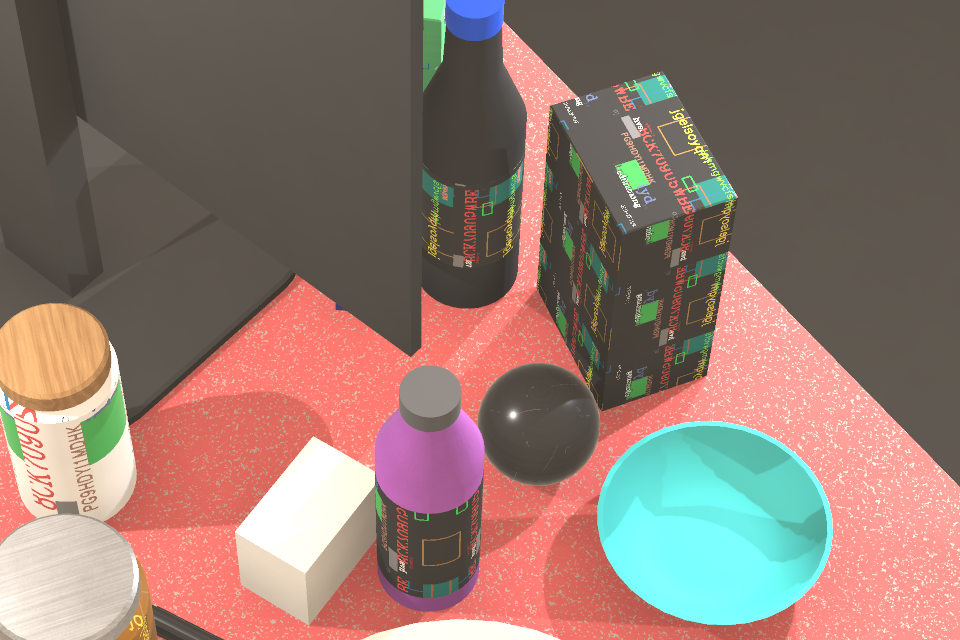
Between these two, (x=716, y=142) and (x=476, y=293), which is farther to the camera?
(x=716, y=142)

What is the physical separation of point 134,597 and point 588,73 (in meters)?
1.655

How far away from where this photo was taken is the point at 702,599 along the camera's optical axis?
130.5cm

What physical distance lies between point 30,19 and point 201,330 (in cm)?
24.2

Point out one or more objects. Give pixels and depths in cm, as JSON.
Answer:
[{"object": "bottle", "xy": [472, 162], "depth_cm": 130.7}, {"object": "bowl", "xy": [715, 523], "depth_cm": 133.4}]

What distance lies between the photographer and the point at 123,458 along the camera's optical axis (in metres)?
1.300

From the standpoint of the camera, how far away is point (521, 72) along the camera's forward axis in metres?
1.521

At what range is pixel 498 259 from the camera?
1.387 m

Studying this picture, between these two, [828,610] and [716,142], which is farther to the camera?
[716,142]

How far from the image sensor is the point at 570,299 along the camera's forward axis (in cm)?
136.6

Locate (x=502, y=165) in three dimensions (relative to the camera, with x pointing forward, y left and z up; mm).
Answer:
(1317, -12, 83)

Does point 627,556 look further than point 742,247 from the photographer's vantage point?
No

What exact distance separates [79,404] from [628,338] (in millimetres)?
297

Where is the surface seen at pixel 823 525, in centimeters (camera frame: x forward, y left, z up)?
(130.9, -18.3, -10.9)

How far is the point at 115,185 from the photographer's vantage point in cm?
145.0

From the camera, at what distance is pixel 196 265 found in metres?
1.418

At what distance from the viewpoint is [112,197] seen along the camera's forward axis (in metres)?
1.445

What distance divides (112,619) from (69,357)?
0.544 ft
